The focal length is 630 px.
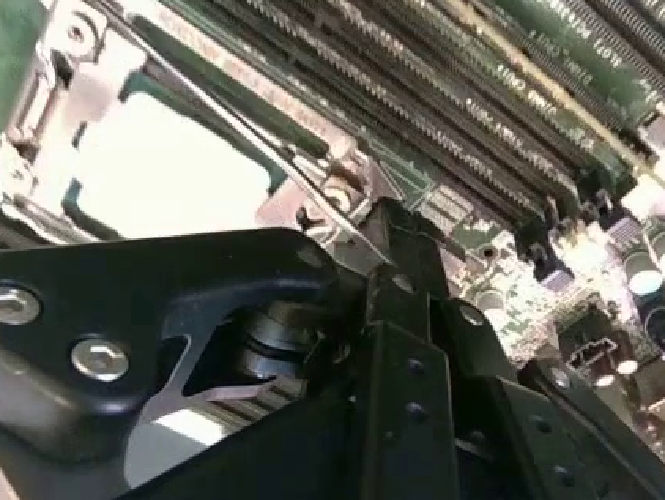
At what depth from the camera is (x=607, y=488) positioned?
3.76 inches

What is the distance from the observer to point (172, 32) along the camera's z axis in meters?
0.141

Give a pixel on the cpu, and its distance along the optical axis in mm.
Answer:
(170, 156), 154 mm

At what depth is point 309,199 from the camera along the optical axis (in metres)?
0.159

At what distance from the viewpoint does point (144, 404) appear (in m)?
0.070

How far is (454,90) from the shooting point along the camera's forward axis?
0.141 meters

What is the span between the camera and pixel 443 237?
0.167 metres

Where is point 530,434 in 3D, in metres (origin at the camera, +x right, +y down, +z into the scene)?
(0.028, 0.026, 0.085)

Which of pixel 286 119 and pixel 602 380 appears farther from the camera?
pixel 602 380

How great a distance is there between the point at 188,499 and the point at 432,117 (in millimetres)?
106

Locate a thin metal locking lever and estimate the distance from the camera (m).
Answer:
(237, 125), 0.149 m

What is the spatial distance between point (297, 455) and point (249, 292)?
3.1cm

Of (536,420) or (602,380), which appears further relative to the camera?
(602,380)

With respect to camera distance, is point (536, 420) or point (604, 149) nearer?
point (536, 420)

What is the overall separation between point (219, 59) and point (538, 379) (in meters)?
0.097

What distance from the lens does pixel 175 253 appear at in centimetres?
9.5

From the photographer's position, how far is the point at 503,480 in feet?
0.272

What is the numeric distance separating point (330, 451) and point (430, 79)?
9.1cm

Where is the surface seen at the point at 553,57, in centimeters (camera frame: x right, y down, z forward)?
(4.8, -4.2, 13.5)
